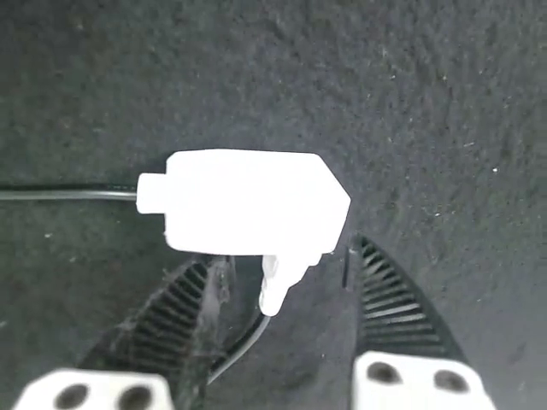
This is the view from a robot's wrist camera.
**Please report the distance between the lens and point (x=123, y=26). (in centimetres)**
9.9 cm, roughly.

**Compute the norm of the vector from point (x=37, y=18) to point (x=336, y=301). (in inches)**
5.8 in or so.

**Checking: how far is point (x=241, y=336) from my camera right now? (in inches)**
I'd estimate 6.5 in.

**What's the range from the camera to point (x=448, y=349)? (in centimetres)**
8.3 cm.

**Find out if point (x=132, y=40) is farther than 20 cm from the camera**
no

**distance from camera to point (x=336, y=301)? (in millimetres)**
Looks like 173 mm.

